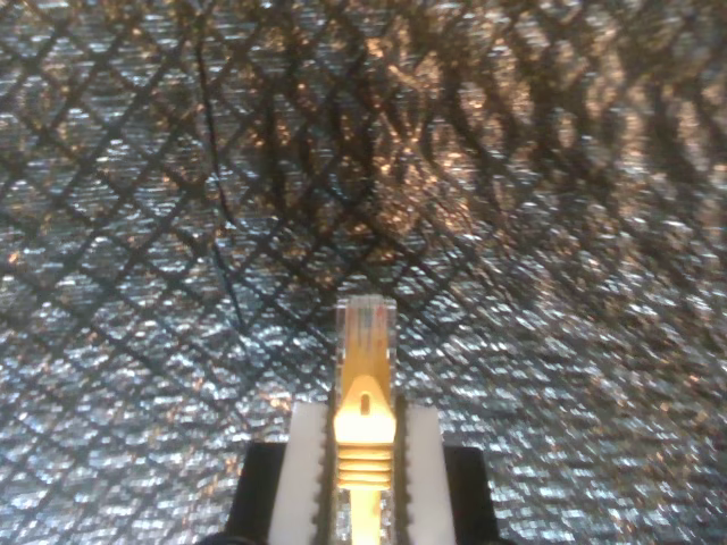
The camera's distance to the spot at pixel (195, 445) comes out to six inches.
From the viewpoint of this photo, the spot at pixel (310, 130) is five inches away.
From the look of it, the spot at pixel (633, 56) is six inches from the camera.
